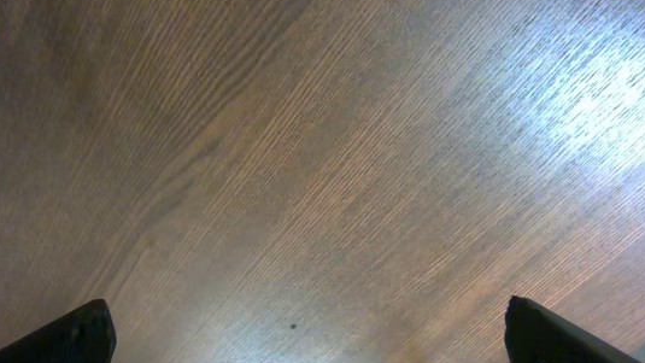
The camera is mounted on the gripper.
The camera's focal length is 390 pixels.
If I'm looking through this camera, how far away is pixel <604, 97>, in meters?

0.250 metres or so.

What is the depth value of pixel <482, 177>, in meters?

The camera is 0.272 metres from pixel <482, 177>.

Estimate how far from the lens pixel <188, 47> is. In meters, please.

The depth is 0.230 metres.

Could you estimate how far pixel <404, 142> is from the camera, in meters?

0.259 metres or so.

